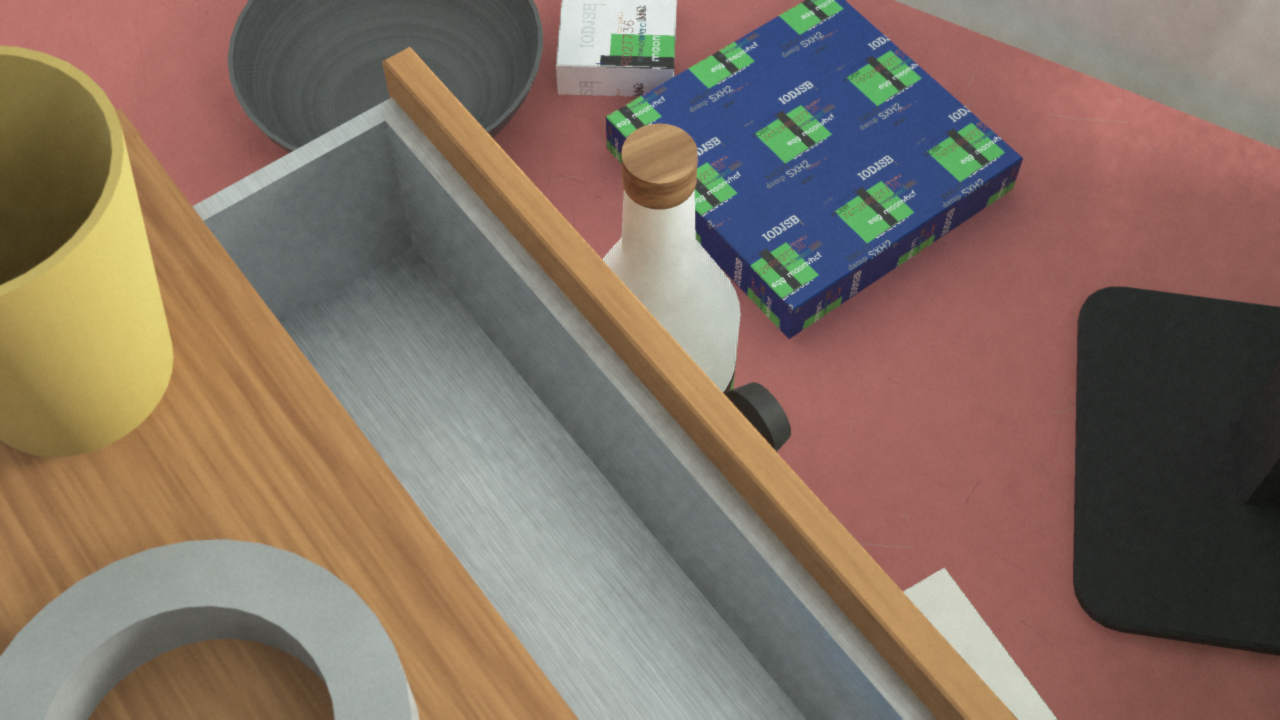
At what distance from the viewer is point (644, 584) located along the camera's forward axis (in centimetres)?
56.3

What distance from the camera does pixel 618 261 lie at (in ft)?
2.176

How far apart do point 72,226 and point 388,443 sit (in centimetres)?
16.6

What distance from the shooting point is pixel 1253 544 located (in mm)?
837

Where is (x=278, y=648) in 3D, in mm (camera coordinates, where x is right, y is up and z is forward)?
(-101, -80, 429)

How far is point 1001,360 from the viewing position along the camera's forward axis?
90.9 cm

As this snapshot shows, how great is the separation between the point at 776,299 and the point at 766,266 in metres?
0.021

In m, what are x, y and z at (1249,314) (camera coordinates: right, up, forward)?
(0.361, 0.027, 0.914)

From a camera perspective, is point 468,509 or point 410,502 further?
point 468,509

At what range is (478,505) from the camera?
580 millimetres

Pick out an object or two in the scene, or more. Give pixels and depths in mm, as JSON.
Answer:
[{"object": "bowl", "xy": [345, 46], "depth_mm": 1026}]

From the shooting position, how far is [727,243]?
91.5 centimetres

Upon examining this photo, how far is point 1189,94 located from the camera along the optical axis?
3.371 feet

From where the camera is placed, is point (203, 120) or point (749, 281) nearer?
point (749, 281)

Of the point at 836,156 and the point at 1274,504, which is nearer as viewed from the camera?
the point at 1274,504

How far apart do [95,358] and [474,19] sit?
642 mm

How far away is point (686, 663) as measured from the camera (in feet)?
1.797

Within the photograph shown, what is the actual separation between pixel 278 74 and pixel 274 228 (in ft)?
1.474
